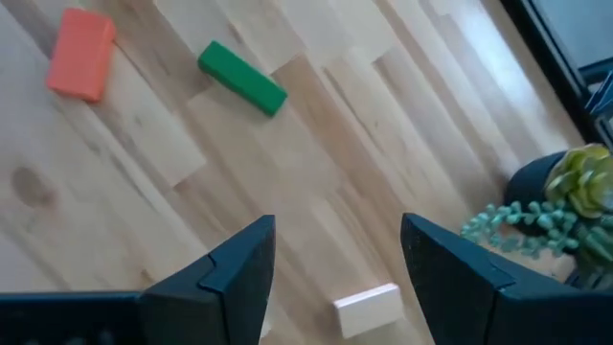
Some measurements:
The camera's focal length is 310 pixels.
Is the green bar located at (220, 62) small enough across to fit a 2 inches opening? yes
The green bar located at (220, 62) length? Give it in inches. around 3 inches
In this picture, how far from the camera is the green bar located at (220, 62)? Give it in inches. around 10 inches
